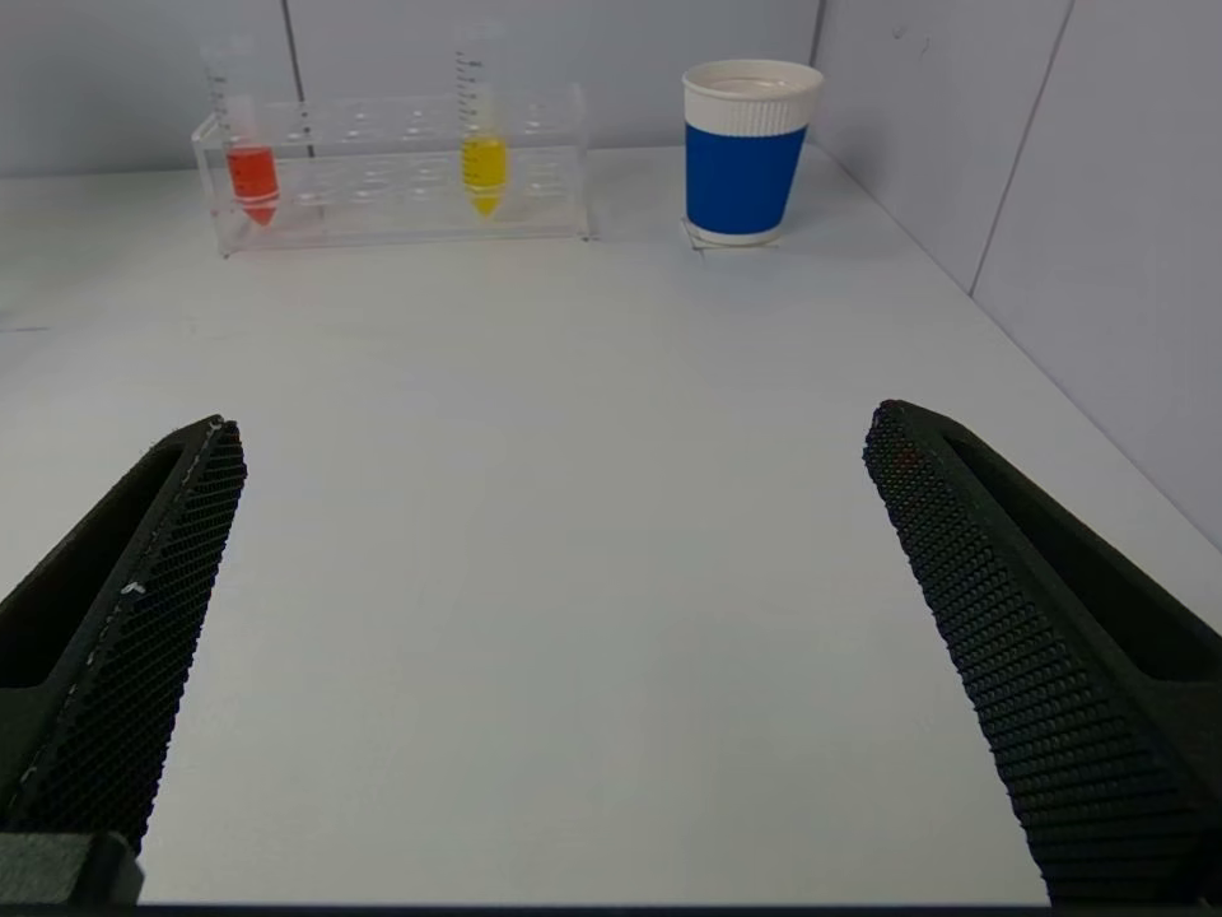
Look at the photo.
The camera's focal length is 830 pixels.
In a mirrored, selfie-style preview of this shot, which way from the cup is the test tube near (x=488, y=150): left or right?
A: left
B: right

B: right

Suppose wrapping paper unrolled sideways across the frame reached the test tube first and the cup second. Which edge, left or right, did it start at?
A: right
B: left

B: left

